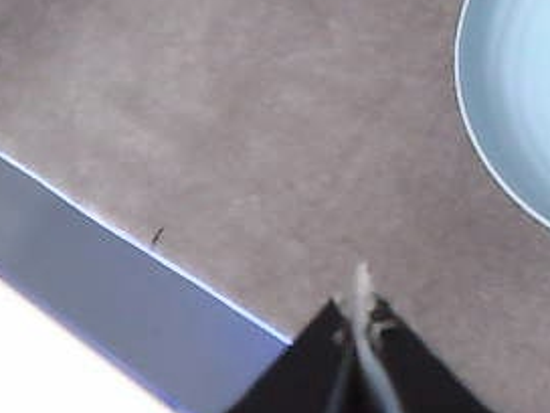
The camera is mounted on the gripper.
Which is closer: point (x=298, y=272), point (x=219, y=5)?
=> Point (x=298, y=272)
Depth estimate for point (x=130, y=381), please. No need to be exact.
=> 421 mm
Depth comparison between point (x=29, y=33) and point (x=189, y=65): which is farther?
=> Point (x=29, y=33)
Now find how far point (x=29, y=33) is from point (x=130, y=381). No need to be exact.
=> 234 mm
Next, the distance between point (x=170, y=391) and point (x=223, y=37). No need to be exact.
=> 177 mm
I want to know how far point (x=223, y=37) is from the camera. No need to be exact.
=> 469 mm
